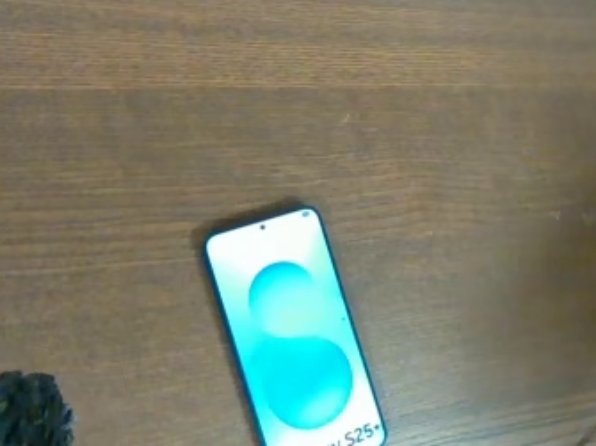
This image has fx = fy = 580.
What is the depth value of the phone?
350 millimeters
can u tell if the phone is left or right of gripper
left
